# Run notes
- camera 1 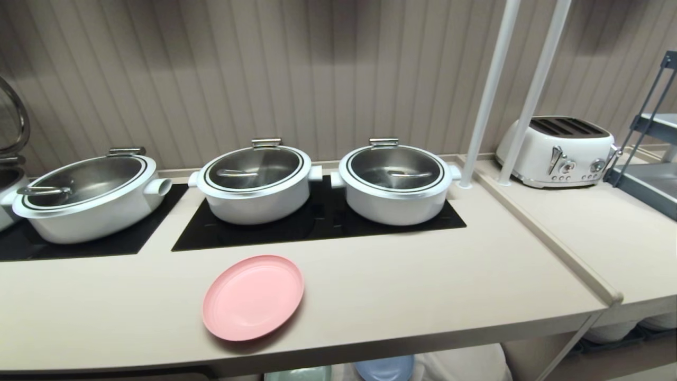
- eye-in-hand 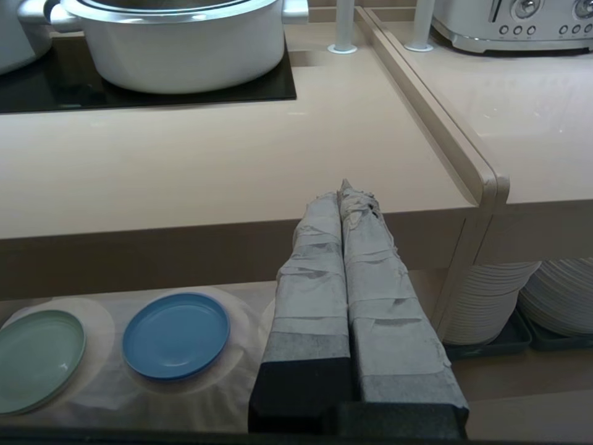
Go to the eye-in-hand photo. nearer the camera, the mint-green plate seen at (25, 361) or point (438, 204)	Point (438, 204).
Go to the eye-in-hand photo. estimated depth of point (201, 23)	52 cm.
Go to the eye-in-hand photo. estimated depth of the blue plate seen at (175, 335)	75 cm.
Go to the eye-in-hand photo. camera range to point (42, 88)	62 cm.
